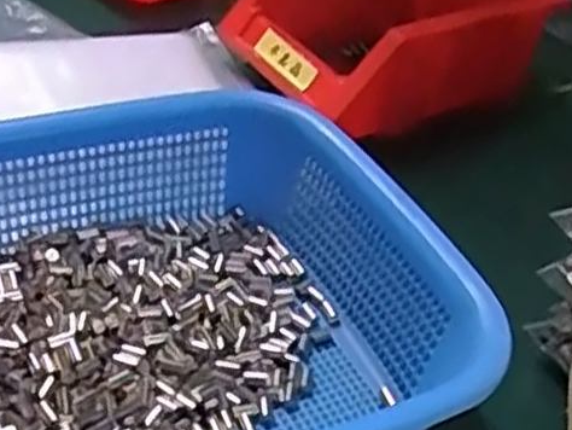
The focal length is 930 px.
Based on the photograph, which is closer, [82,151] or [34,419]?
[34,419]

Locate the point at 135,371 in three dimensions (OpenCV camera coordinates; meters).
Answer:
(-0.062, 0.065, 0.385)

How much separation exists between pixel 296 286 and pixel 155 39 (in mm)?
234

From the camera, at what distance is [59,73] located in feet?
1.924

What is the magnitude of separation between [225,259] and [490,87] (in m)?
0.241

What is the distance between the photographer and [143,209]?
461 millimetres

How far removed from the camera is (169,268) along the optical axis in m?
0.434

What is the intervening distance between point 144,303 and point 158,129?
0.087m

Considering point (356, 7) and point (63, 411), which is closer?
point (63, 411)

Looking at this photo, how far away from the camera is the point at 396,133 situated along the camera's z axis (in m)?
0.583

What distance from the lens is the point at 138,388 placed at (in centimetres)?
38.0

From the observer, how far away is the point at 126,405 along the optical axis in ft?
1.221

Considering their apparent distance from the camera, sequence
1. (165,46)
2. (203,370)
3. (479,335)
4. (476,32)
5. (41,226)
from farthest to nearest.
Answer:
(165,46) > (476,32) > (41,226) > (203,370) > (479,335)

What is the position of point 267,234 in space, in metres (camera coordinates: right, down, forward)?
(-0.010, 0.010, 0.474)

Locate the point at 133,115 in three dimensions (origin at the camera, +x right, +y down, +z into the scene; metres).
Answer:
(-0.072, -0.047, 0.438)

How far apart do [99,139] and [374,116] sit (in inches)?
7.26

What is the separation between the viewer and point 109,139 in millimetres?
437

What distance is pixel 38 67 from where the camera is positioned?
0.576 metres

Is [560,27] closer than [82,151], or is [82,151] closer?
[82,151]

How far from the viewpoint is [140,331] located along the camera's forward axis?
1.312ft

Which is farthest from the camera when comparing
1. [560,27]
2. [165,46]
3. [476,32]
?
[560,27]

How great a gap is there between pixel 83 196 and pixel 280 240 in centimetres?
10.3

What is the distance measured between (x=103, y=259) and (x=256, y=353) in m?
0.085
